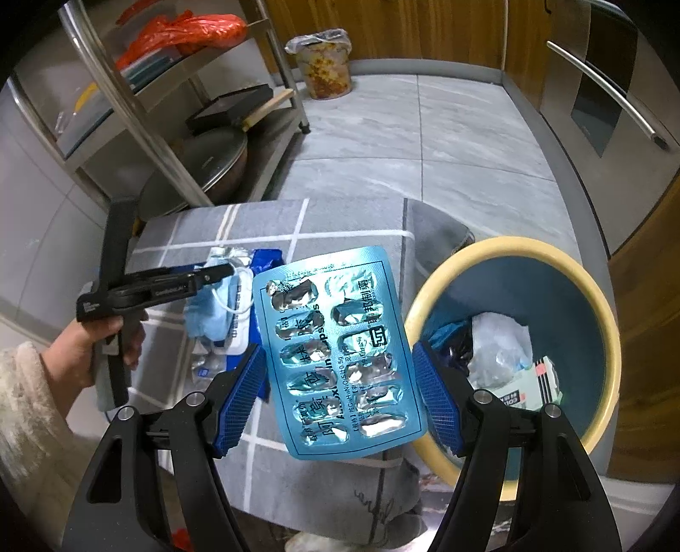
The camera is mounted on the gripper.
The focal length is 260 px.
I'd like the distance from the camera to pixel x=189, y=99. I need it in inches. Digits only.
25.9

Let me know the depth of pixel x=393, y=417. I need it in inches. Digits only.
4.1

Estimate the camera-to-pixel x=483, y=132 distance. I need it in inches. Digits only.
27.4

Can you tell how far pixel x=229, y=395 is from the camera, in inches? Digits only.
3.1

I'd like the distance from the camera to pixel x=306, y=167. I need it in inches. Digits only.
29.1

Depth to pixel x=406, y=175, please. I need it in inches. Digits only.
25.6

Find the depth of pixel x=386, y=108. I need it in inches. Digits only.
32.7

